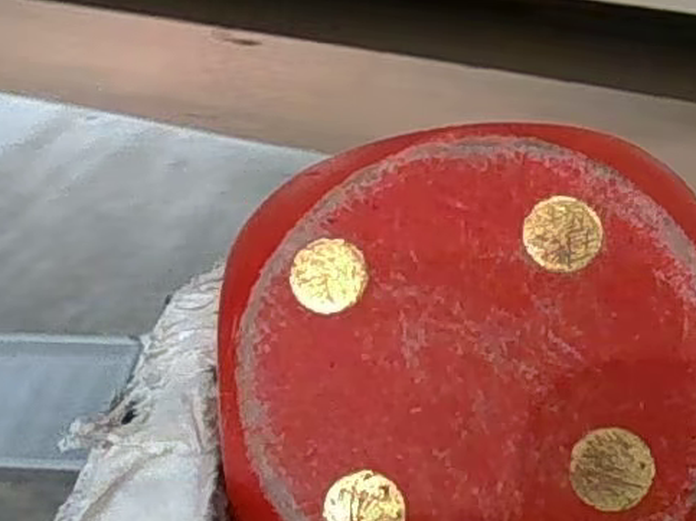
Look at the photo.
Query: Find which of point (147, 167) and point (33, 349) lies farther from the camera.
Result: Point (147, 167) sits farther back.
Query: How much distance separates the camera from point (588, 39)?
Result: Depth: 156 cm.
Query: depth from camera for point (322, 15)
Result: It's about 169 cm away.
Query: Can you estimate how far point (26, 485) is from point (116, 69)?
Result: I'd say 86 cm.
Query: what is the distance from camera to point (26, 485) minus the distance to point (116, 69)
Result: -66 cm.
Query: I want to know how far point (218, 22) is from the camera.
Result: I'd say 169 cm.
